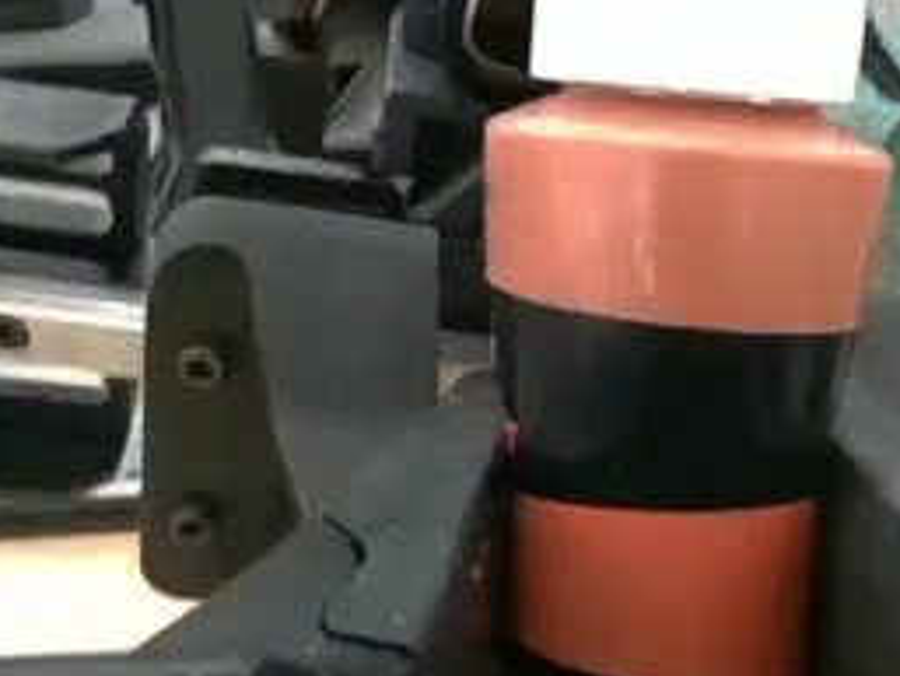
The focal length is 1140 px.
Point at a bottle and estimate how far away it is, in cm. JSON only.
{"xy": [684, 197], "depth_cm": 8.0}
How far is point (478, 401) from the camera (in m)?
0.10
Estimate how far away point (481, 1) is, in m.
0.14
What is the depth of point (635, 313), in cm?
8.1
